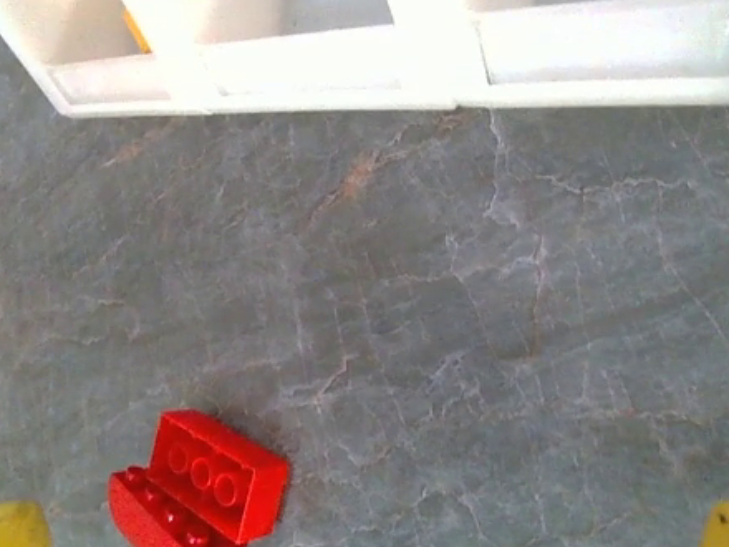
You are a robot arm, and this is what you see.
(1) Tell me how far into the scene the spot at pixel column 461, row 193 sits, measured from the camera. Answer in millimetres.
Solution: 234 mm
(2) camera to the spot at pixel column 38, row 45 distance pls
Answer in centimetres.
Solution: 32.8 cm
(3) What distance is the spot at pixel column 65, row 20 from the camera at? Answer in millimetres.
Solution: 336 mm
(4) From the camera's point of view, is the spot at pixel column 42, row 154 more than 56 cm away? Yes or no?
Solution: No
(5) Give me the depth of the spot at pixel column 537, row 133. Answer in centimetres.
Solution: 21.9 cm
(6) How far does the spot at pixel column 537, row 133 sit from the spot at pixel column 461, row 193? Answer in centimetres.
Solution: 3.4 cm
